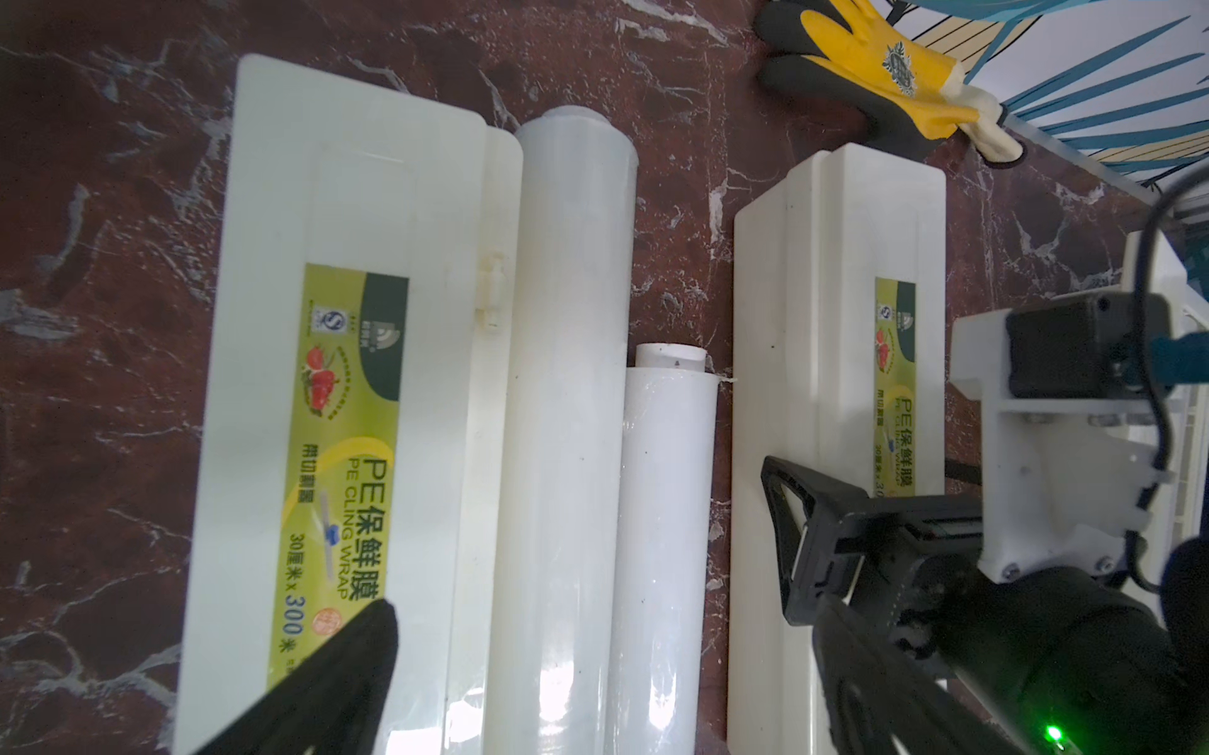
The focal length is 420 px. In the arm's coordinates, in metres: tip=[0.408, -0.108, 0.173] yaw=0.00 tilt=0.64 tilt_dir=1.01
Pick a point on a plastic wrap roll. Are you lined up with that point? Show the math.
Plastic wrap roll: at (551, 611)
Where the gripper would land if lowered vertically: (521, 513)
Offset right in the image ≈ 0.013 m
Offset up in the image ≈ -0.041 m
Image right, in the arm's axes = (cos(yaw), sin(yaw)) = (cos(0.00), sin(0.00)) = (1.000, 0.000)
Image up, in the arm's axes = (-sin(yaw), cos(yaw)) = (0.000, 1.000)
Move = offset right × image right + offset up × image up = 0.013 × (1.000, 0.000) + (-0.041) × (0.000, 1.000) = (0.013, -0.041) m
New position = tip + move = (0.408, -0.108) + (0.013, -0.041) = (0.421, -0.149) m
Distance to move = √(0.013² + (-0.041)²) = 0.043 m
Lined up (within 0.02 m)? 0.043 ≥ 0.02, so no
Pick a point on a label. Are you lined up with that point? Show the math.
Label: at (354, 305)
Where the gripper would land if lowered vertically: (521, 513)
Offset right in the image ≈ -0.061 m
Offset up in the image ≈ 0.075 m
Image right, in the arm's axes = (cos(yaw), sin(yaw)) = (cos(0.00), sin(0.00)) = (1.000, 0.000)
Image up, in the arm's axes = (-sin(yaw), cos(yaw)) = (0.000, 1.000)
Move = offset right × image right + offset up × image up = -0.061 × (1.000, 0.000) + 0.075 × (0.000, 1.000) = (-0.061, 0.075) m
New position = tip + move = (0.408, -0.108) + (-0.061, 0.075) = (0.347, -0.033) m
Distance to move = √((-0.061)² + 0.075²) = 0.097 m
Lined up (within 0.02 m)? 0.097 ≥ 0.02, so no
